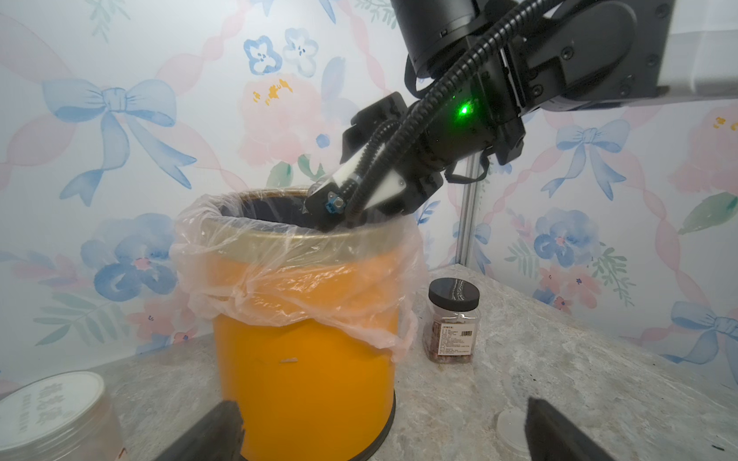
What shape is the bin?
Roughly cylindrical

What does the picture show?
A black robot arm reaches into an orange bin lined with a clear plastic bag, with jars nearby.

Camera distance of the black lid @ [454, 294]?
It's roughly 48.0 centimetres from the lens.

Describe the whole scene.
An orange bin with a clear plastic liner stands on a grey, stone-patterned surface, and a robot arm with a green light reaches into its top. A jar with a white lid is at the lower left, and a smaller black-lidded jar and a pale round disc are to the right. The walls behind have pastel flowers, ribbons and bows.

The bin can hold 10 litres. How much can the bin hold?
The bin can hold 10 litres.

